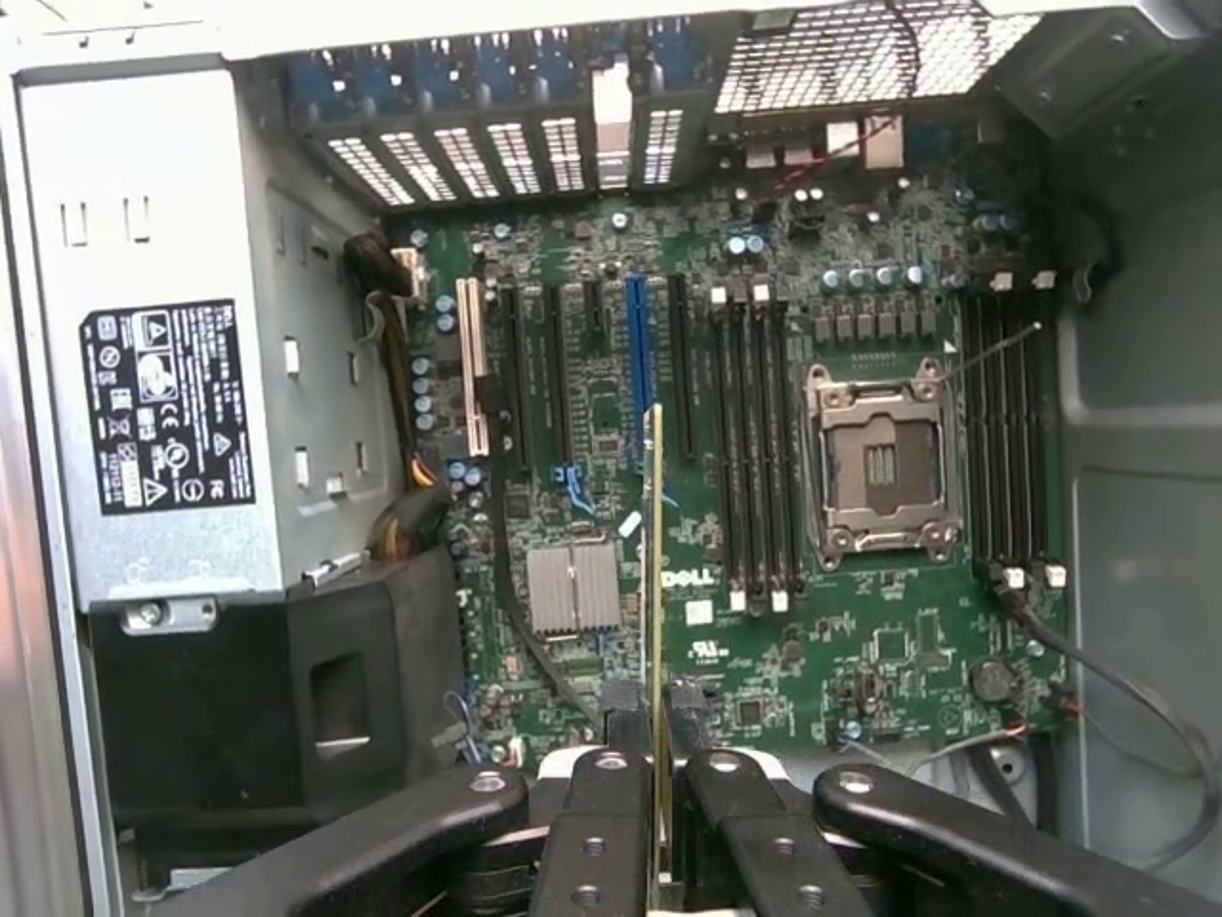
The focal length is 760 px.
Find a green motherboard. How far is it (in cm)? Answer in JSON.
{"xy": [825, 323], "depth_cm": 36.7}
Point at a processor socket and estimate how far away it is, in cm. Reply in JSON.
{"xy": [881, 440], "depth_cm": 37.2}
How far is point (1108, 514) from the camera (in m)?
0.34
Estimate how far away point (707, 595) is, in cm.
38.0
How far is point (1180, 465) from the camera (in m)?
0.30
